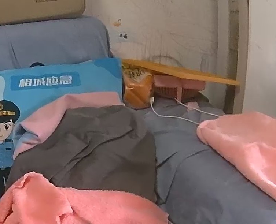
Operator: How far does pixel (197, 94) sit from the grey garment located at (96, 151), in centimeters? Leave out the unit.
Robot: 48.8
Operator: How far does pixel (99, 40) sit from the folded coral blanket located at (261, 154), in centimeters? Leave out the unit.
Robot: 55.6
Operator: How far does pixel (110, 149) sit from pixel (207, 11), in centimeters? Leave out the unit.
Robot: 83.8
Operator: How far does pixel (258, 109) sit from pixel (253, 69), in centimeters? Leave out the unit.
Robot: 12.9
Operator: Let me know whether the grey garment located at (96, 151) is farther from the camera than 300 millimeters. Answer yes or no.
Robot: Yes
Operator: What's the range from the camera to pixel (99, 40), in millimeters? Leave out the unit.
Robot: 804
